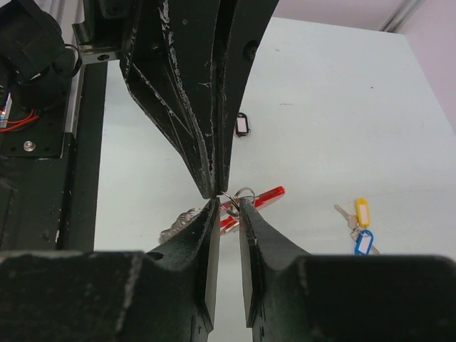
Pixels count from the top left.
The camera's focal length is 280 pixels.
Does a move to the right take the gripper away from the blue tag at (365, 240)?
no
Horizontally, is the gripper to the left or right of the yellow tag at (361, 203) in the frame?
left
